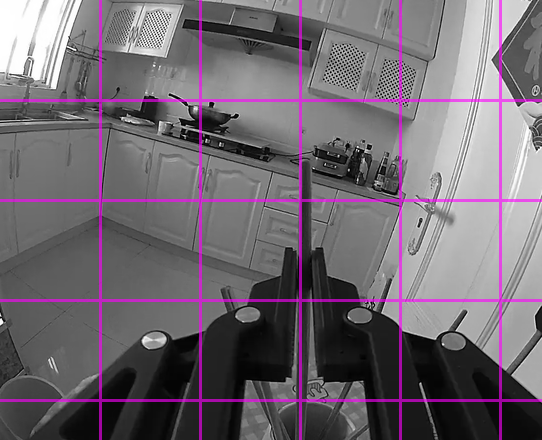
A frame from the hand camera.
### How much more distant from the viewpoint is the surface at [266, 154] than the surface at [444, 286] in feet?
4.4 feet

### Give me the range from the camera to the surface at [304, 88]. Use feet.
6.9 feet

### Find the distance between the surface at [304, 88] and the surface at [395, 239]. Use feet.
4.2 feet

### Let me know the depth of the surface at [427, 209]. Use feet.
2.4 feet

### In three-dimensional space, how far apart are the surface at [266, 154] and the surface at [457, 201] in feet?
4.9 feet

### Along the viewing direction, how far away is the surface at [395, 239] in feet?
5.6 feet

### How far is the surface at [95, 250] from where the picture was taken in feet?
5.7 feet

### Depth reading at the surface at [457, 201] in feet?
2.2 feet

